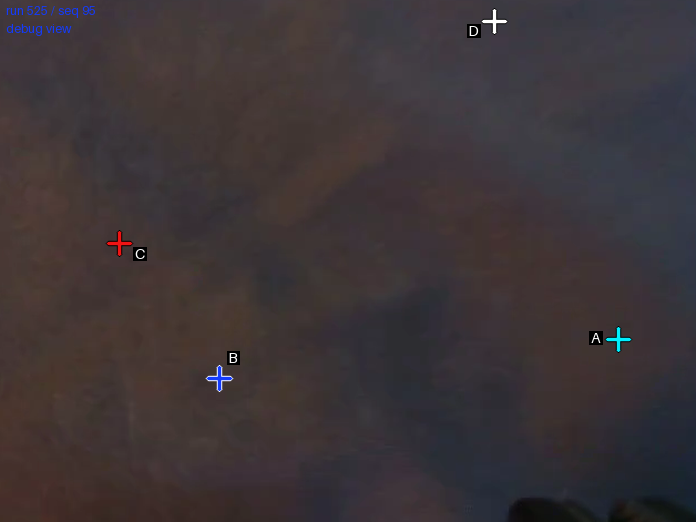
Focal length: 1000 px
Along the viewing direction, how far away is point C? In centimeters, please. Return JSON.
{"result_cm": 16.6}
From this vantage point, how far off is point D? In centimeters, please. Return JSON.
{"result_cm": 17.7}
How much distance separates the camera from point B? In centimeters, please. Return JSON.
{"result_cm": 16.2}
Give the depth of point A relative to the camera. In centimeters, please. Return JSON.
{"result_cm": 16.8}
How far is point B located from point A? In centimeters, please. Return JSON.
{"result_cm": 6.4}
